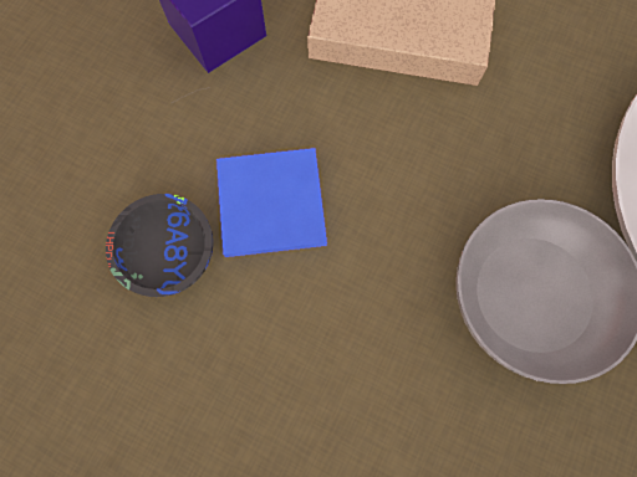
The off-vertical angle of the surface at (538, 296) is 90°.
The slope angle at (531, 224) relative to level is 40°.
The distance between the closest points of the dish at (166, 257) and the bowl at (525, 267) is 0.13 metres.
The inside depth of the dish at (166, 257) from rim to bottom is 0.01 metres.
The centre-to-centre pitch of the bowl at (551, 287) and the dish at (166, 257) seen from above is 0.21 metres.
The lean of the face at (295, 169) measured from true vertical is 90°.
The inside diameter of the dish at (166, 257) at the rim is 0.05 metres.
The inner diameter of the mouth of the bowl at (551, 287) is 0.09 metres.
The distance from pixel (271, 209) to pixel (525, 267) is 0.15 metres.
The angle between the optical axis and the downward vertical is 15°.
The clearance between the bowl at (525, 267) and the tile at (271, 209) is 0.07 metres.
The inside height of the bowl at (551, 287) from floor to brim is 0.02 metres.
